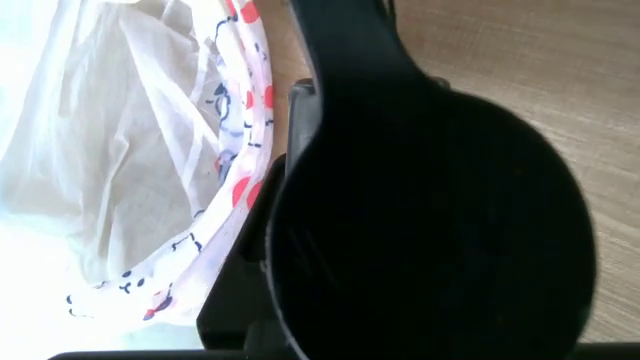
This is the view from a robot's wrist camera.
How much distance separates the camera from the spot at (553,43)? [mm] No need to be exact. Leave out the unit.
200
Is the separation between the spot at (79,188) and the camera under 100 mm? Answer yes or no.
no
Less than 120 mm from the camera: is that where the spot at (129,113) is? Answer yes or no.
no
